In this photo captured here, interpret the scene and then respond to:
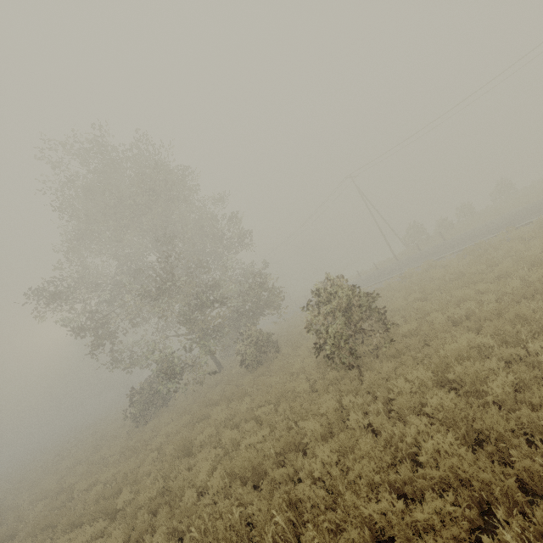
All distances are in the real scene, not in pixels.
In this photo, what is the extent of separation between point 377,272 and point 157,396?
2259 centimetres

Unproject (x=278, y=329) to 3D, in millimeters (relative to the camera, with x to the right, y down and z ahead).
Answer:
(701, 5653, 26406)

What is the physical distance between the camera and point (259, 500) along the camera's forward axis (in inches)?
217

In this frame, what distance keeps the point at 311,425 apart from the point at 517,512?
4.04 metres

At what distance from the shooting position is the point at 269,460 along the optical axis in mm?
6688

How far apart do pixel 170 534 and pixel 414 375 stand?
22.0 feet

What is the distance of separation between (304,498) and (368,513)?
1178 mm

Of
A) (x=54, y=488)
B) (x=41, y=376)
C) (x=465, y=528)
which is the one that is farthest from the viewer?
(x=41, y=376)

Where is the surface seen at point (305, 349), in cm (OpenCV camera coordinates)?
(176, 411, 1423)

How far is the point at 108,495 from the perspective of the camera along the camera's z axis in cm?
983

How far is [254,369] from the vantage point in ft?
52.4

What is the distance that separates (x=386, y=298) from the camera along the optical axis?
15922 millimetres

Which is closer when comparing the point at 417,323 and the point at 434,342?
the point at 434,342

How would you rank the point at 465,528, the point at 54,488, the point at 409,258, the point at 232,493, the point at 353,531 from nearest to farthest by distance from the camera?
the point at 465,528 → the point at 353,531 → the point at 232,493 → the point at 54,488 → the point at 409,258

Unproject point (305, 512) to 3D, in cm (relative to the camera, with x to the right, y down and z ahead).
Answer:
(55, 398, 449)

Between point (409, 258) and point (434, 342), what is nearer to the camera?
point (434, 342)

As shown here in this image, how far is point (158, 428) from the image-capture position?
47.6 ft

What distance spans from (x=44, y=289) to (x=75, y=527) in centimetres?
1276

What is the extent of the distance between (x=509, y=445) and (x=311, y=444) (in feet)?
12.8

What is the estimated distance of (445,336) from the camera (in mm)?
7883
